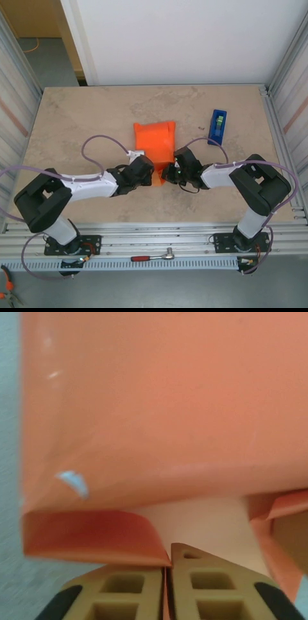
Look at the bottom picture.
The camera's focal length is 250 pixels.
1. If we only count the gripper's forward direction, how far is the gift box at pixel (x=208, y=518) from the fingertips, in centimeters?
Roughly 3.6 cm.
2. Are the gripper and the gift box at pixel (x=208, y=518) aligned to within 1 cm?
No.
